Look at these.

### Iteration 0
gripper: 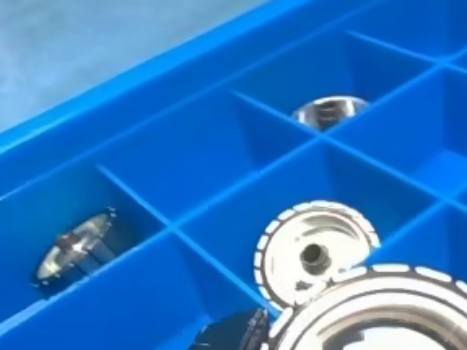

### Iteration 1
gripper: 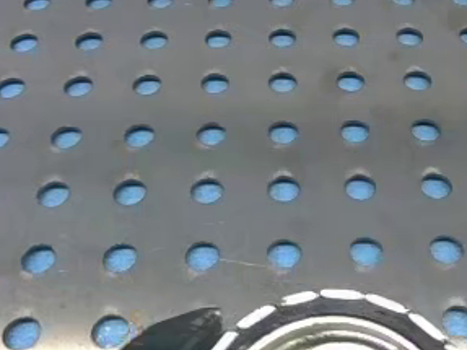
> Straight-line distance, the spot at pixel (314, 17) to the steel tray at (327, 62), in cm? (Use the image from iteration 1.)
My estimate is 1.7 cm.
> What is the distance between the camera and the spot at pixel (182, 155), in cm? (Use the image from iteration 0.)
22.4 cm or so.
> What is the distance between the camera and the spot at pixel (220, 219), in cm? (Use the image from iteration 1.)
Close to 13.0 cm.
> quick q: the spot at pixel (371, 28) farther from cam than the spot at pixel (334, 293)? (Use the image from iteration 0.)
yep
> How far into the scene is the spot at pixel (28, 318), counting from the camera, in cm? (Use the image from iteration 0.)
About 16.7 cm.
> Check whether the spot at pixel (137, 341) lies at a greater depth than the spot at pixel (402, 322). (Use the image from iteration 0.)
yep
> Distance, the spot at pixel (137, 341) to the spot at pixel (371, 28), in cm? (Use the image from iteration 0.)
roughly 14.2 cm
